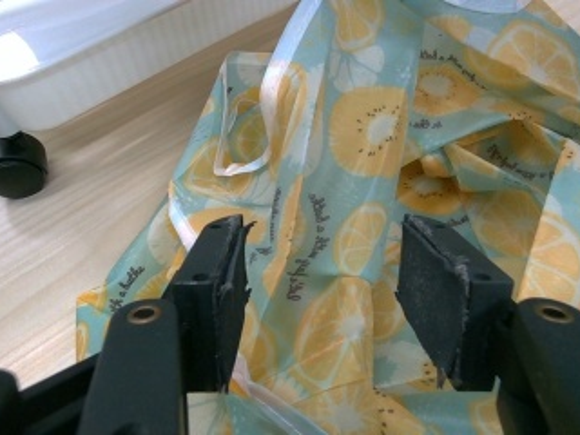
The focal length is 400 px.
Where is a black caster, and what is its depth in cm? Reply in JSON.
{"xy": [9, 156], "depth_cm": 22.7}
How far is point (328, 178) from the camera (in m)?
0.160
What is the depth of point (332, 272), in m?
0.148
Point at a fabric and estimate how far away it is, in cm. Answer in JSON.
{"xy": [434, 109], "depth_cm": 20.3}
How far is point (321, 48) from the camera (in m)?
0.150
